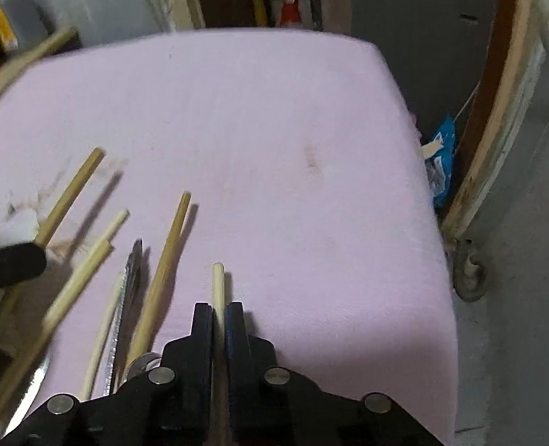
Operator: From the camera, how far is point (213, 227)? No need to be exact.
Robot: approx. 6 inches
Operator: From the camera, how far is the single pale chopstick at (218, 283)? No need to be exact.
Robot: approx. 5 inches
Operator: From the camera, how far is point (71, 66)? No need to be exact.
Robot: approx. 12 inches
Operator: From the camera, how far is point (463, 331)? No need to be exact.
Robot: approx. 32 inches
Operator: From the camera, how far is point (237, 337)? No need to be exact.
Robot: approx. 4 inches
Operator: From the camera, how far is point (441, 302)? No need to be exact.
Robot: approx. 5 inches
